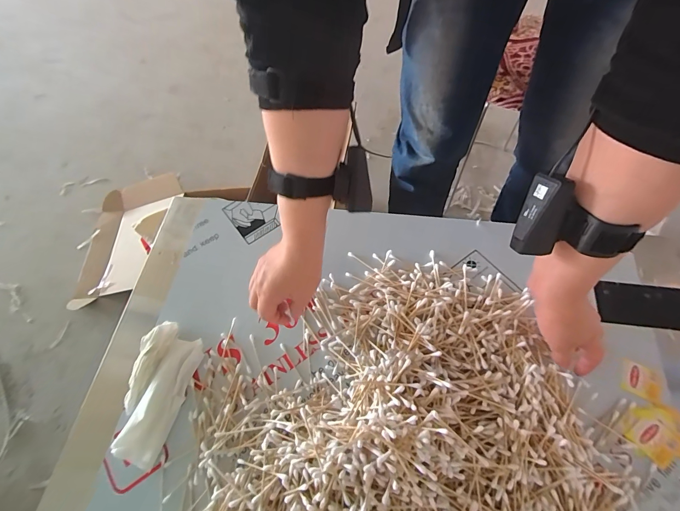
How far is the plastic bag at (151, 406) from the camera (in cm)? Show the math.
Endpoints: (176, 323), (118, 458)
Physical size ≈ 18.7 cm
Size in pixels = sqrt((176 - 118)^2 + (458 - 323)^2) = 147 px
Focal length ≈ 340 px
Distance = focal length * physical size / size in pixels = 340 * 18.7 / 147 = 43.3 cm
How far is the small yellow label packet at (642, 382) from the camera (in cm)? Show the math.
Endpoints: (623, 373), (662, 391)
Physical size ≈ 5.4 cm
Size in pixels = sqrt((662 - 623)^2 + (391 - 373)^2) = 43 px
Distance = focal length * physical size / size in pixels = 340 * 5.4 / 43 = 42.7 cm
